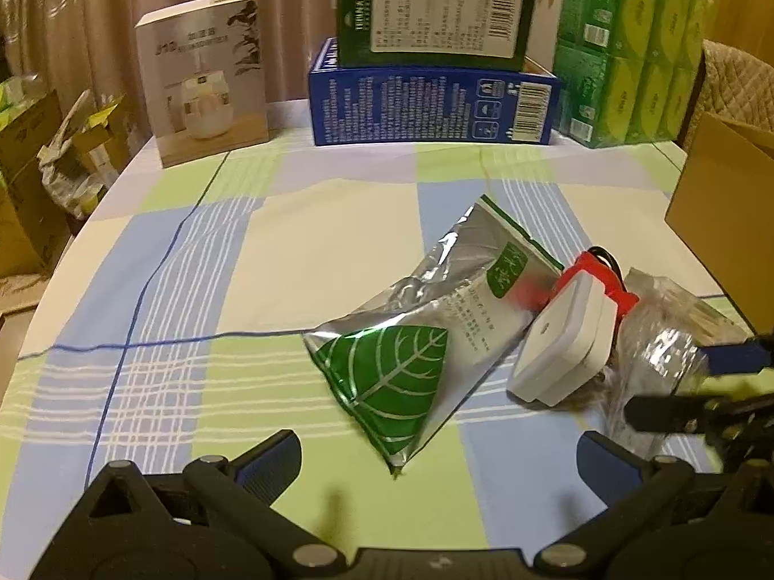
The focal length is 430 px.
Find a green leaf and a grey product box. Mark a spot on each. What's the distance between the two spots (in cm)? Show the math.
Green leaf: at (428, 335), depth ≈ 21.4 cm
Grey product box: at (206, 80), depth ≈ 33.7 cm
Offset in the image plane ≈ 36.0 cm
Depth offset = 33.7 - 21.4 = 12.3 cm
Distance = √(offset in the image plane² + depth offset²) = √(36.0² + 12.3²) = 38.0 cm
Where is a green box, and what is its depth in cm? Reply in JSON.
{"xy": [440, 17], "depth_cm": 33.8}
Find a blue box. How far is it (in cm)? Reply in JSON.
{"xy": [434, 108], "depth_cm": 41.5}
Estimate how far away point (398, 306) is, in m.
0.225
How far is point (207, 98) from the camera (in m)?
0.353
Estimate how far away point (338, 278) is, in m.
0.290
